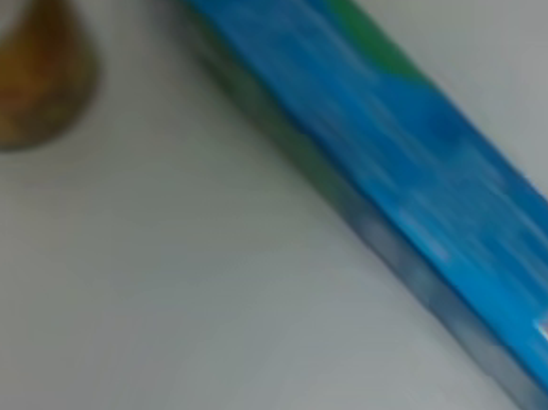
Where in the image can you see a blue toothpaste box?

403,146

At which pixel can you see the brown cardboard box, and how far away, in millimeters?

I don't see any brown cardboard box in this image.

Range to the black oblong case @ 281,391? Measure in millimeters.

There isn't a black oblong case in this view.

